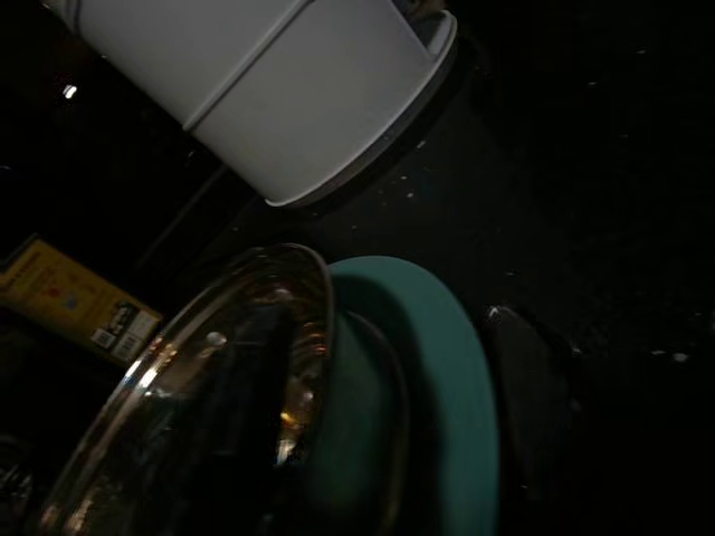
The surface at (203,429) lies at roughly 2.9 inches from the camera.
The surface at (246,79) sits 12.8 inches from the camera.
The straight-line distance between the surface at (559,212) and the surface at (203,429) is 5.8 inches.
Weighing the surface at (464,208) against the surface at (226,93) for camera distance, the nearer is the surface at (464,208).
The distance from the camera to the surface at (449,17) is 14.6 inches.
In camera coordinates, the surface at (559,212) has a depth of 6.7 inches.
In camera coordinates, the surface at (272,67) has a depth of 12.6 inches.
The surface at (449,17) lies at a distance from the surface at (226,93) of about 7.6 inches.
